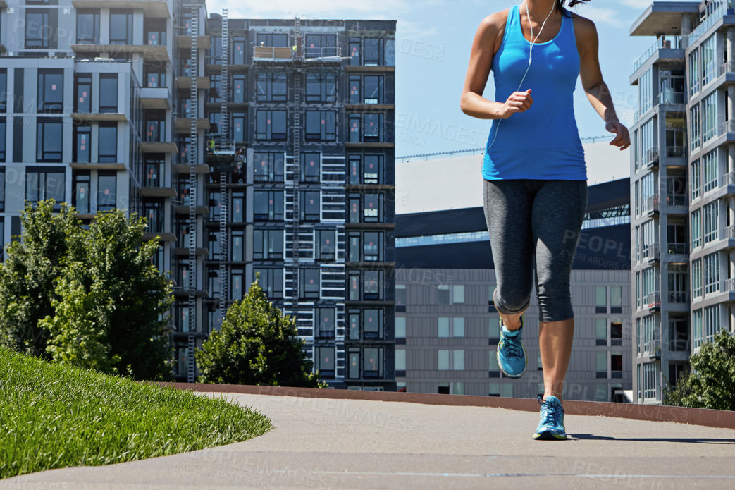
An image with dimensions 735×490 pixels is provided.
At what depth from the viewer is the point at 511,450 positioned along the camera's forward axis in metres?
5.69

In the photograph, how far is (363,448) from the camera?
5986mm

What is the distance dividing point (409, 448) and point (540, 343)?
3.52 ft

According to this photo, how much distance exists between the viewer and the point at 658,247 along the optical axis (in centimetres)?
6932

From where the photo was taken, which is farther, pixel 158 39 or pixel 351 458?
pixel 158 39

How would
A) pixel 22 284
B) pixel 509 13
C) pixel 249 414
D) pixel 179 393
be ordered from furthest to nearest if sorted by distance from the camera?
pixel 22 284 → pixel 179 393 → pixel 249 414 → pixel 509 13

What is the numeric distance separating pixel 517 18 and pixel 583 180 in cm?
95

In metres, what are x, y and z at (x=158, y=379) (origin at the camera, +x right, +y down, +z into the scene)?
(-6.85, 4.40, 41.39)

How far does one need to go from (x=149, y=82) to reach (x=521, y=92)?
73.1m

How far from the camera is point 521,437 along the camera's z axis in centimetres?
662

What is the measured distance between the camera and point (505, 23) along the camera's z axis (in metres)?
6.84

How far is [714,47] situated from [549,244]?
59.5m

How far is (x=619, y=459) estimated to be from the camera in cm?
522

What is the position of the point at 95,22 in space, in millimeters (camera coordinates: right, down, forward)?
(-16355, -13380, 75036)

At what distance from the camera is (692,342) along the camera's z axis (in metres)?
66.1

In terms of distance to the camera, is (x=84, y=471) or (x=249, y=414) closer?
(x=84, y=471)

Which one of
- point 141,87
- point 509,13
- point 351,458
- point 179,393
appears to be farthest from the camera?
point 141,87

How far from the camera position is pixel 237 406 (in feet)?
33.5

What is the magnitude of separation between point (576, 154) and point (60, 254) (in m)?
39.5

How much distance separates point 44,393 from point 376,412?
2773mm

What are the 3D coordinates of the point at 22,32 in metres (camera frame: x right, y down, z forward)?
(-20.51, -12.63, 74.01)

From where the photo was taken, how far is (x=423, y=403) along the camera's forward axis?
42.7 feet
